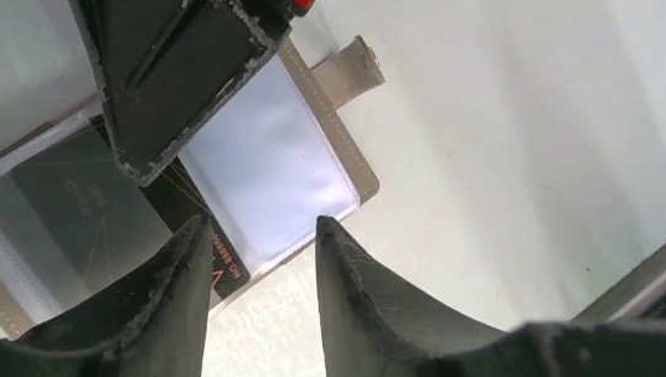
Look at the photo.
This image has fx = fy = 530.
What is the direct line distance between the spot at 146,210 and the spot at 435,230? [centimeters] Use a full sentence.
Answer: The estimated distance from the spot at 435,230 to the spot at 146,210 is 14.2 centimeters.
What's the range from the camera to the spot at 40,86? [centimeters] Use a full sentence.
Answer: The distance from the camera to the spot at 40,86 is 19.3 centimeters.
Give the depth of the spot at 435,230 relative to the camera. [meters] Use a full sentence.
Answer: The spot at 435,230 has a depth from the camera of 0.270 meters.
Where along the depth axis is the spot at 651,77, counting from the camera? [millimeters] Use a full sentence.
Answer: From the lens, the spot at 651,77 is about 325 millimeters away.
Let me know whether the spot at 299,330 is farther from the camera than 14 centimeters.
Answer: Yes.
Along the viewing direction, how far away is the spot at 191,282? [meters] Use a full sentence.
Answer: The spot at 191,282 sits 0.101 meters from the camera.
